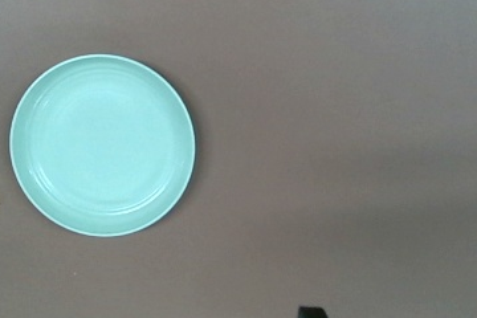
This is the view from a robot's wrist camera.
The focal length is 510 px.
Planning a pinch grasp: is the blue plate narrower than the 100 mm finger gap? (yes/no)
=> No.
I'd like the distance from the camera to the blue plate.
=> It's 568 mm away.
